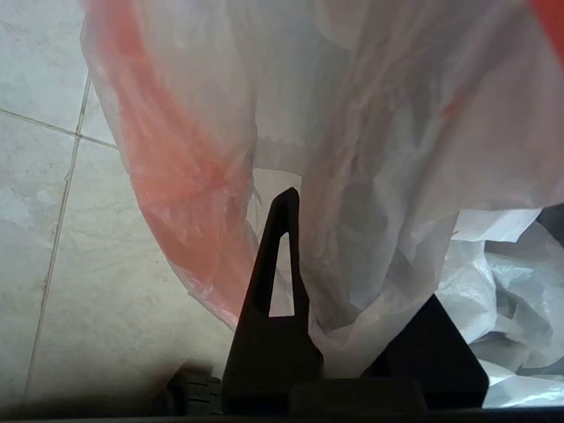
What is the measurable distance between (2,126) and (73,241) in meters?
0.121

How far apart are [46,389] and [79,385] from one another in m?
0.039

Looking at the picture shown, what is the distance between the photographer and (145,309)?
0.437 metres

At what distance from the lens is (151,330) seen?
456 millimetres

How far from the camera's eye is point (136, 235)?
0.383 meters

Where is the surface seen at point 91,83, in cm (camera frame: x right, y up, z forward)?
(-15.0, 10.1, 30.2)

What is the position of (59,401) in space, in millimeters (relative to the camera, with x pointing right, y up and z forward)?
(-292, -249, 498)

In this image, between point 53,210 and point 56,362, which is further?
point 56,362

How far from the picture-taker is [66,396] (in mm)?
496

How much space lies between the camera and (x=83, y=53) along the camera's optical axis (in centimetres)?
29.1

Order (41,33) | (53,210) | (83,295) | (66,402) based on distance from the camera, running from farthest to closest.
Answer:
(66,402) → (83,295) → (53,210) → (41,33)

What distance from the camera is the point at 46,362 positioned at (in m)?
0.458

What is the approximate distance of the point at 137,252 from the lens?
394 mm

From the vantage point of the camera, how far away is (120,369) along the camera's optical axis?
484 millimetres

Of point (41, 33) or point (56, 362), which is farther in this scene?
point (56, 362)

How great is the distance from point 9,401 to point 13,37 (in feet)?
1.465

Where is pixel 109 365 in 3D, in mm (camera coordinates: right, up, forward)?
(-216, -192, 477)

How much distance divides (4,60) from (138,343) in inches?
12.87

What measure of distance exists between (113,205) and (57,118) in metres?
0.089

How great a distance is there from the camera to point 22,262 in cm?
38.0

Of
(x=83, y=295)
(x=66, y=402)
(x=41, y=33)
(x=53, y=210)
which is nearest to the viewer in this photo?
(x=41, y=33)

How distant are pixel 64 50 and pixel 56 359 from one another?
1.182 feet

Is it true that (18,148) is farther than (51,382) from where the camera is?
No
